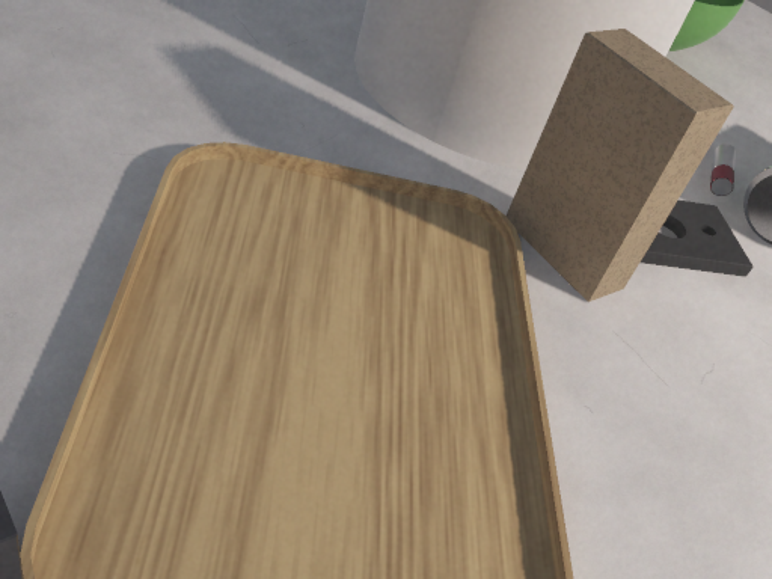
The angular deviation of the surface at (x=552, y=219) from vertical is 0°.
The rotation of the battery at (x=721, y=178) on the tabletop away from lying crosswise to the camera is 69°.
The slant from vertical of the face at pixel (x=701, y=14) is 5°.
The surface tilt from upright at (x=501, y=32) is 0°.
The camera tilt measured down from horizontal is 41°.
